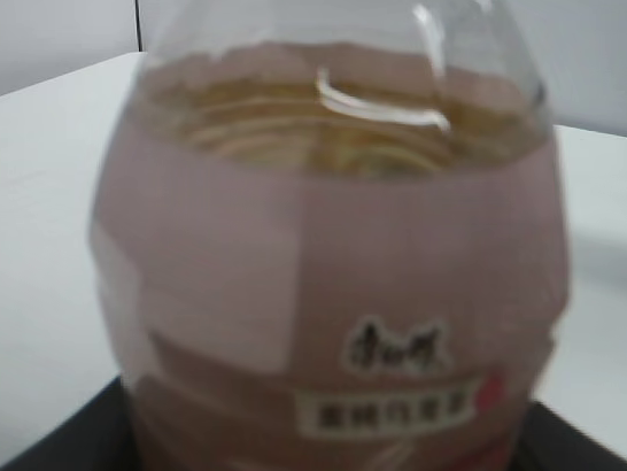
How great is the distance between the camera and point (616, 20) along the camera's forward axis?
0.50 metres

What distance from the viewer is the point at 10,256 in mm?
295

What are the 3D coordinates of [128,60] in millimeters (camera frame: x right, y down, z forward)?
(-201, -189, 598)

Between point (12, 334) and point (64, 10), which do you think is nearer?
point (12, 334)

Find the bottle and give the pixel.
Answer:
(330, 293)

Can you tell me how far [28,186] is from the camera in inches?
14.17

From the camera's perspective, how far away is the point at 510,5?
528 mm

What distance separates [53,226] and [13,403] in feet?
0.43

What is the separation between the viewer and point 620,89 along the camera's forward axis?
0.53 meters

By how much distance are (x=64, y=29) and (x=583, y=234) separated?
55.5 centimetres

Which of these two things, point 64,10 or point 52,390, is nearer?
point 52,390

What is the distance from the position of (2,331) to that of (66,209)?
0.11 meters

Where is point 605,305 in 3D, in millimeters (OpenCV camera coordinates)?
(155, 36, 310)

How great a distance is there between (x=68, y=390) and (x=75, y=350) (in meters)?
0.02

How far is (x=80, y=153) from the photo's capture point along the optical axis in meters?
0.41

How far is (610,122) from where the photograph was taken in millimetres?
544

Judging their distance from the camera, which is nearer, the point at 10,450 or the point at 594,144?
the point at 10,450

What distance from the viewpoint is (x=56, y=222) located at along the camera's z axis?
32.9 centimetres
